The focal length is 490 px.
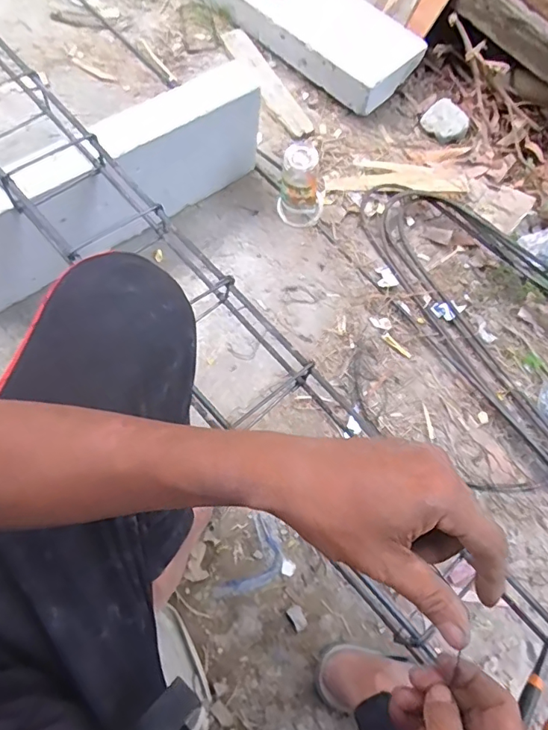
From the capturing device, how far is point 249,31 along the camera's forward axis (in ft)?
3.739

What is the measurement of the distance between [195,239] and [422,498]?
0.791 m

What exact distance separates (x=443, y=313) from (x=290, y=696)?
27.33 inches

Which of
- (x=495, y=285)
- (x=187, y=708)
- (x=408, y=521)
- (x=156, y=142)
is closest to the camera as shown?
(x=408, y=521)

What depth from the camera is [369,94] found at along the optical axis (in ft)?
3.407

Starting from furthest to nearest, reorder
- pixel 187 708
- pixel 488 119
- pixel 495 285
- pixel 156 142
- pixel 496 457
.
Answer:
pixel 488 119
pixel 495 285
pixel 496 457
pixel 156 142
pixel 187 708

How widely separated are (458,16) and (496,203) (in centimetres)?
43.2

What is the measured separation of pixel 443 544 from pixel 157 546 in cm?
35.8

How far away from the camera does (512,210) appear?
1031mm

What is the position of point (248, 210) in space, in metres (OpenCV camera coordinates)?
(-0.051, -0.314, 0.988)

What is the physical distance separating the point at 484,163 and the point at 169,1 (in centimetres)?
85.5

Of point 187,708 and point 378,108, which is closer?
point 187,708

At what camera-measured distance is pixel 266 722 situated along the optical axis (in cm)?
69.4

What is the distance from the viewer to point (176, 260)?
0.946m

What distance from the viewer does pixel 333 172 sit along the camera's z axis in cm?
103.3

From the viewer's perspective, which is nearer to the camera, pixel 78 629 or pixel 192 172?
pixel 78 629

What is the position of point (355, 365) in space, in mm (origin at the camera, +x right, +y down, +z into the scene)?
(148, 1, 881)

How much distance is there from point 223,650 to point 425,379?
0.551 m

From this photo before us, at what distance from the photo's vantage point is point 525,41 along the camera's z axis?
3.338ft

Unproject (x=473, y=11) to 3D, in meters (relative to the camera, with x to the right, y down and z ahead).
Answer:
(0.429, -0.760, 1.048)

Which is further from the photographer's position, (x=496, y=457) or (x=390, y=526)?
(x=496, y=457)

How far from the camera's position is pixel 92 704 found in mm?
338

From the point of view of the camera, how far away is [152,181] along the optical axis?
845 millimetres
